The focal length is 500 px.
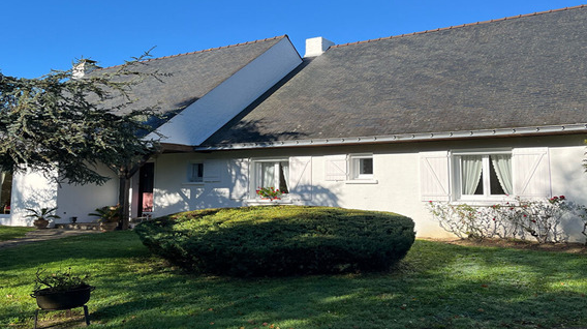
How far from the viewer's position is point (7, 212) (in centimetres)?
1598

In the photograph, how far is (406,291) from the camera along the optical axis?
6387mm

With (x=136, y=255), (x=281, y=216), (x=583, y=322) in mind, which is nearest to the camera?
(x=583, y=322)

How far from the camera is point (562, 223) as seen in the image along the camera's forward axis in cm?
1027

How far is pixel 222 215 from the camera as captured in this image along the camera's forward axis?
8168 mm

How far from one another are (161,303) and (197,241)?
137 centimetres

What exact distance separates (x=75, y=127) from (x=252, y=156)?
6.54 metres

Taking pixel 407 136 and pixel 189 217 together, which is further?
pixel 407 136

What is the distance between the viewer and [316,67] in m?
18.0

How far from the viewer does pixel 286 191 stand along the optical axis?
13.8 m

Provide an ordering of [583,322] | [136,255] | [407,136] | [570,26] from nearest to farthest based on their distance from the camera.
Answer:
[583,322]
[136,255]
[407,136]
[570,26]

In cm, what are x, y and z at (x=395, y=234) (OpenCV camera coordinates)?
(151, 103, 748)

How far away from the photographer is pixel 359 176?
12.7 metres

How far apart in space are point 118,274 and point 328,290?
10.6ft

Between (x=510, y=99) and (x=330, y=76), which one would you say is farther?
(x=330, y=76)

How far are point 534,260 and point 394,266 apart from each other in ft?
8.59

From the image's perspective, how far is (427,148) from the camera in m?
11.7

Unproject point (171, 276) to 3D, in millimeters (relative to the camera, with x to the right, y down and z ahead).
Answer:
(-1791, 1635, 7278)

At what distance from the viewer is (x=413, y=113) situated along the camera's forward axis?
40.1 feet

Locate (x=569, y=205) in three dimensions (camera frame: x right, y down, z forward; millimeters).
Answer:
(5544, 814, 10181)

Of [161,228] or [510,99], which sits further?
[510,99]

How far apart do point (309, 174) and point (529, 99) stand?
18.0 feet

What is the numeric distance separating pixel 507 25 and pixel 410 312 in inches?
522
